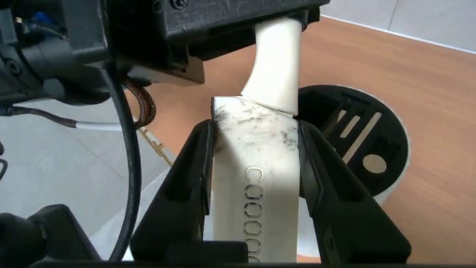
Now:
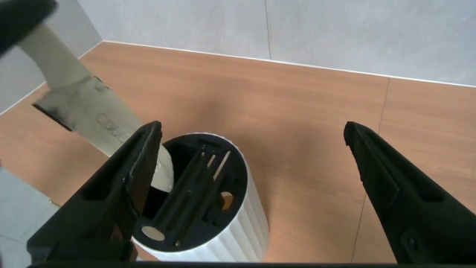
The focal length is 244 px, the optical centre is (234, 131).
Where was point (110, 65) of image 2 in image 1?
hidden
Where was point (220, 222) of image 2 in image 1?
[372, 187]
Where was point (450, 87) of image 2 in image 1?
out of view
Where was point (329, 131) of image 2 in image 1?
[457, 124]
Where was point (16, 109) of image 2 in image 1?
hidden
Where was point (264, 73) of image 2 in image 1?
[378, 44]
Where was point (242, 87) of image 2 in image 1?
[349, 55]
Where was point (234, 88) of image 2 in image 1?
[340, 55]
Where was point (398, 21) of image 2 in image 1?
out of view
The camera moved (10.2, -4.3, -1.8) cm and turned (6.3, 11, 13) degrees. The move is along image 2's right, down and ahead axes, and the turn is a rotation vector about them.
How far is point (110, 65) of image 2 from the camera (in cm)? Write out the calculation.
In image 1: hidden, so can't triangulate
Depth ≈ 92.8 cm
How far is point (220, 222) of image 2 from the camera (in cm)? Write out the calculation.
In image 1: (372, 187)
Lens distortion: small
Corrected for the turn = (372, 187) rotated by (-6.3, -11, -13) degrees = (329, 184)
Shift in x = 329 - 220 = 109 px
Pixels from centre = 329 - 234 = 95 px
Depth = (focal length * move right - pixels from centre * move ahead) / shift = (244 * 10.2 - 95 * (-1.8)) / 109 = (2488.8 - (-171)) / 109 = 2659.8 / 109 = 24.4 cm
